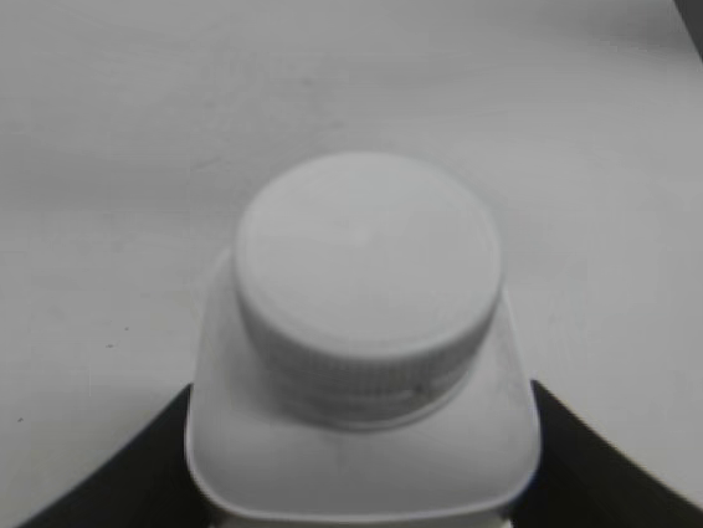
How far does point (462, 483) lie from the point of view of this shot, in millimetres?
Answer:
85 millimetres
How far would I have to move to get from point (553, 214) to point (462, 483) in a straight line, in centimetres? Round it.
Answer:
16 centimetres
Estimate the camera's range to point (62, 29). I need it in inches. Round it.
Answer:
11 inches
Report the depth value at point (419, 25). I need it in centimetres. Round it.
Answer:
31 centimetres
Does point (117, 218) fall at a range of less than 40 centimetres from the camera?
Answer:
yes
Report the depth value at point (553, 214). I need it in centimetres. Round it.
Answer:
23 centimetres
